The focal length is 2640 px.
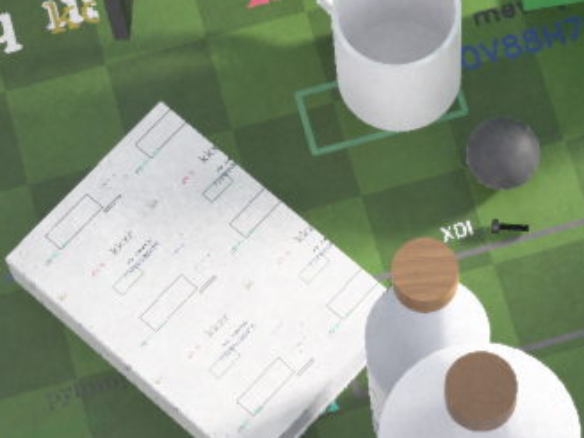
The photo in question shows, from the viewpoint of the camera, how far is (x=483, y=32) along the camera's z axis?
1472 millimetres

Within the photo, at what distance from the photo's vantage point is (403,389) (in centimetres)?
114.8

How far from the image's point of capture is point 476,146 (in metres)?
1.412

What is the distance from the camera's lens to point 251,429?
1.364 meters

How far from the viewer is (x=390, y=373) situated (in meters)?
1.253

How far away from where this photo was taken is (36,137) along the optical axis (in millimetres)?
1465

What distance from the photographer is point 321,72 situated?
146.9cm
